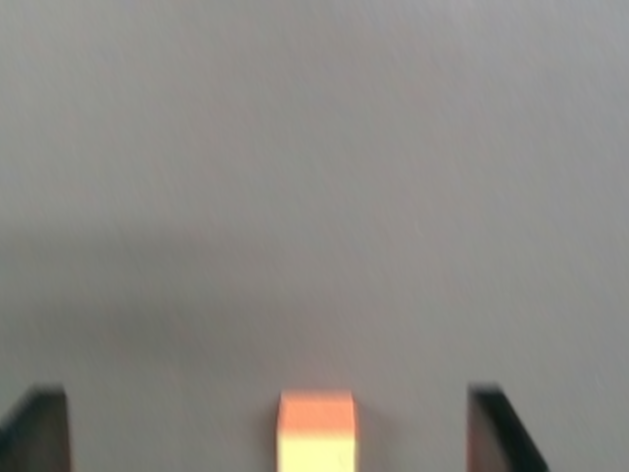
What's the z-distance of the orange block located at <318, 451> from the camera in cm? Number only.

54.0

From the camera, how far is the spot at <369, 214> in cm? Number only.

54.9

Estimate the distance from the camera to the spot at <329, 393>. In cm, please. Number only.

59.1

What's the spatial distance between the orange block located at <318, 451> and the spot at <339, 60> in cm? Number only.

30.3

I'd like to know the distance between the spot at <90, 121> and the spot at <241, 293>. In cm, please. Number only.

18.6

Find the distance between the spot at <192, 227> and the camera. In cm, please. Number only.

55.5

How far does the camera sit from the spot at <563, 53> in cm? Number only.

51.4

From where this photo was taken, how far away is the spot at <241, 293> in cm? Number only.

56.9

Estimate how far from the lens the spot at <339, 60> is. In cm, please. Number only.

51.8

